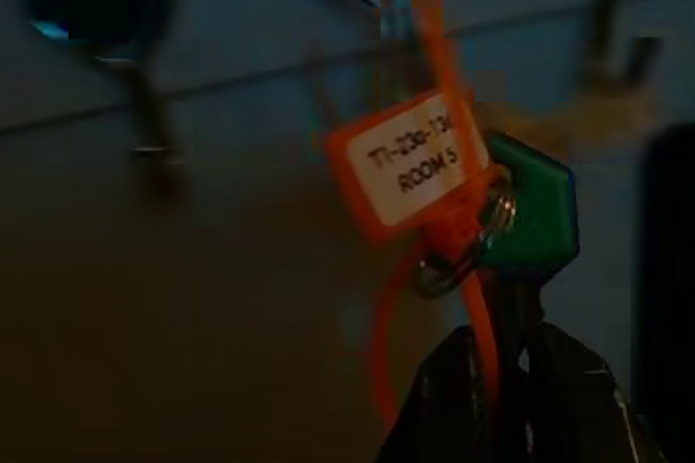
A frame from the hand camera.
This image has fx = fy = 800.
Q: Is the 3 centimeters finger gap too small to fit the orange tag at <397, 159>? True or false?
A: false
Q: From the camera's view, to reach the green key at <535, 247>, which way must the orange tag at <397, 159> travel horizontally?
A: right
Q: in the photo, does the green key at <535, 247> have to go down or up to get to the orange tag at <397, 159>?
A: up
